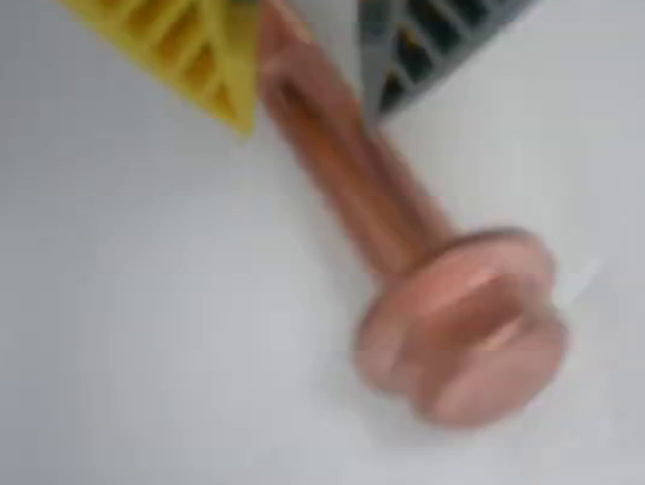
Tell me the distance between the camera and the spot at (321, 139).
(1) 8.7 centimeters (2) 6.2 centimeters (3) 12.3 centimeters
(3) 12.3 centimeters
What distance is there between the spot at (364, 143) and the spot at (353, 157)?
0.4 centimeters
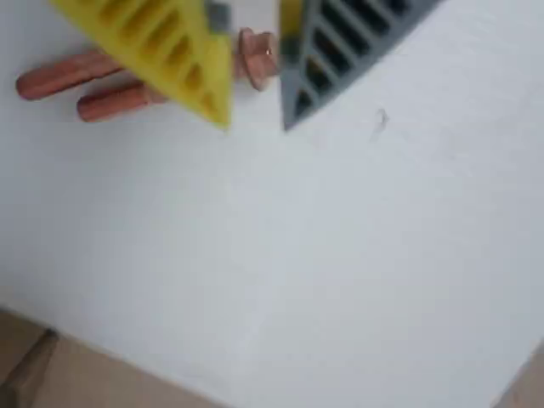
Tell me the distance between the camera and the spot at (113, 291).
(1) 94.7 centimeters (2) 48.7 centimeters (3) 12.9 centimeters (4) 25.1 centimeters
(4) 25.1 centimeters
